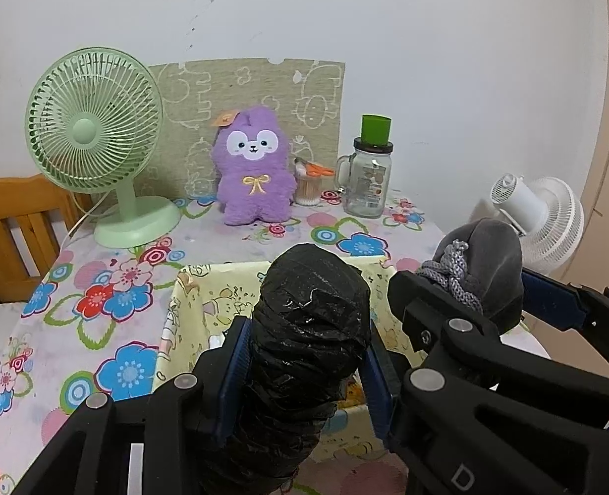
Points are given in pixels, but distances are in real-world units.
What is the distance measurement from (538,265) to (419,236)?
397 mm

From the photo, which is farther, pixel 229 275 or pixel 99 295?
pixel 99 295

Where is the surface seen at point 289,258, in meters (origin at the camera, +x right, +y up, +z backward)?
(-0.005, -0.004, -0.109)

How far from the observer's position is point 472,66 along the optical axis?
571 millimetres

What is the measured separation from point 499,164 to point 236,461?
94.1cm

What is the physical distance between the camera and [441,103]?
24.33 inches

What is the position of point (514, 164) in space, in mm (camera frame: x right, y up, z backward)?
(647, 253, -752)

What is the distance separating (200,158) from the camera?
58.7 centimetres

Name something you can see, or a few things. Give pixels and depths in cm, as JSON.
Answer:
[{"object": "green fan", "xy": [95, 133], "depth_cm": 30.9}, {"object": "black plastic-wrapped roll", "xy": [313, 336], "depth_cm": 9.3}]

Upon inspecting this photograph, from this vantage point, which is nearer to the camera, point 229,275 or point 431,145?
point 229,275

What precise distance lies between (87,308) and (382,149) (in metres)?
0.527

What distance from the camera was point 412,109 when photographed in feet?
2.025

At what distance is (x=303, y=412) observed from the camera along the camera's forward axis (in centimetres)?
9.3

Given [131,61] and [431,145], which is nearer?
[131,61]

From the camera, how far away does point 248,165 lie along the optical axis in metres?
0.501

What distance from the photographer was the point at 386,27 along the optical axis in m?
0.503

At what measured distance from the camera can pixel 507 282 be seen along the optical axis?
10.5 cm

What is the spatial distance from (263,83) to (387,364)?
58.2 centimetres
